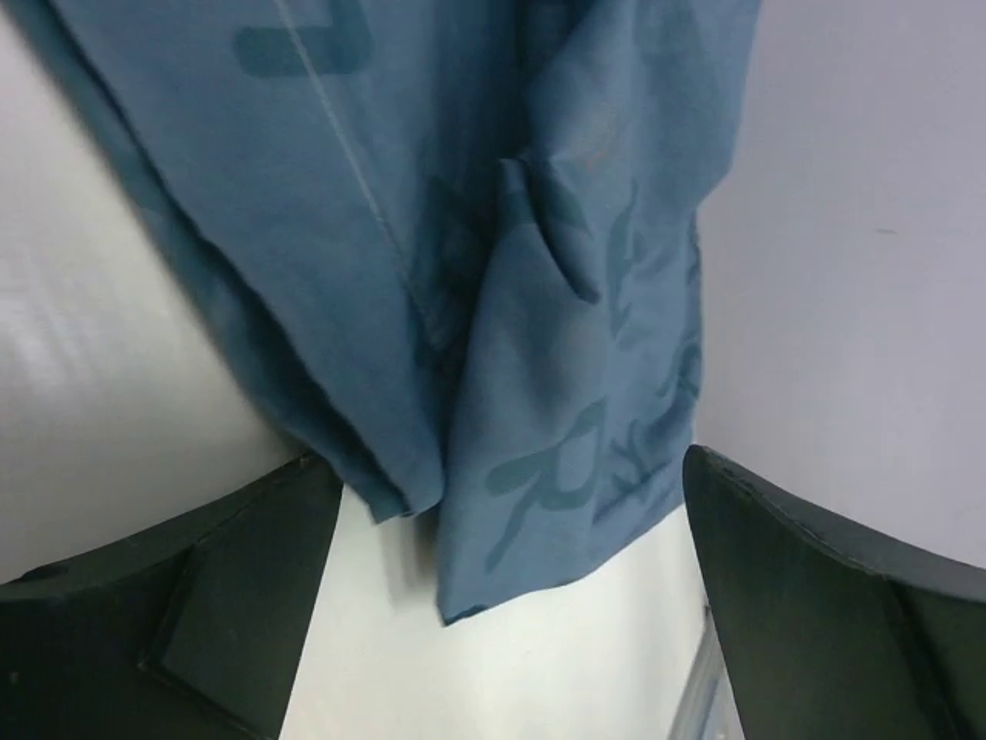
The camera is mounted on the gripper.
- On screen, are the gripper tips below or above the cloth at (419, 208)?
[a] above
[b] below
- b
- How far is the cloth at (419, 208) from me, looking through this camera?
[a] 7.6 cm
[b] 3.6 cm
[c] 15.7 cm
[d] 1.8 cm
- c
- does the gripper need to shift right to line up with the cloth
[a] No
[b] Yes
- a
